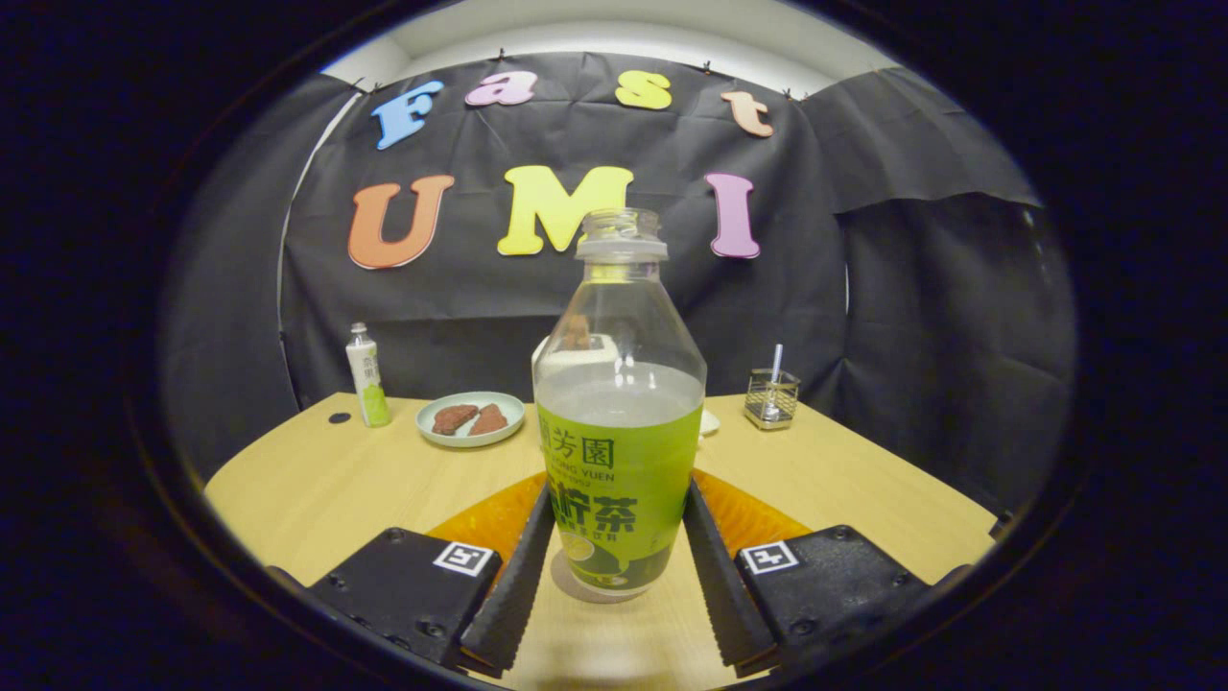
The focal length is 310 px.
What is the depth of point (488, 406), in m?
0.533
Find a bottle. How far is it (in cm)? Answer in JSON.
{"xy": [620, 401], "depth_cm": 8.9}
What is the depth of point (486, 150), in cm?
56.5
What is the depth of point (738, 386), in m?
0.803
